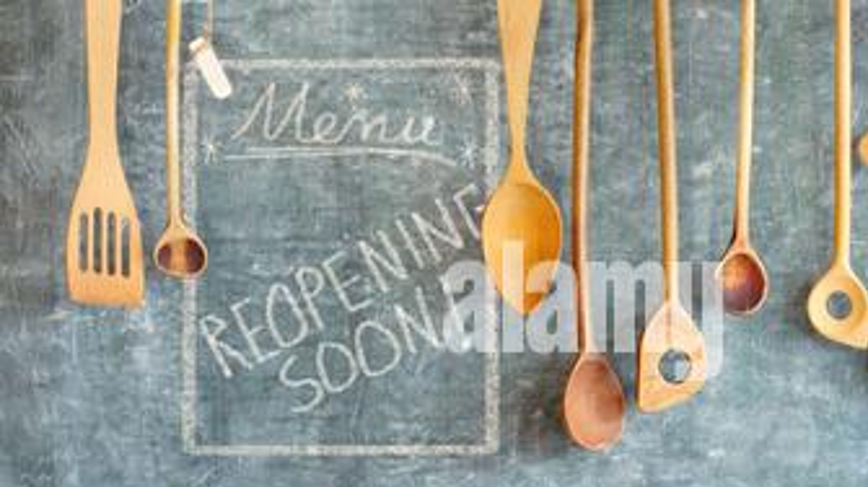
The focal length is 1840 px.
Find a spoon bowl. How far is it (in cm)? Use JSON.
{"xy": [522, 242], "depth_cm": 122.5}
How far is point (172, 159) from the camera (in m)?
1.222
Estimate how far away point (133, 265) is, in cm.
122.6
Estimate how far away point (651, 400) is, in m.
1.230
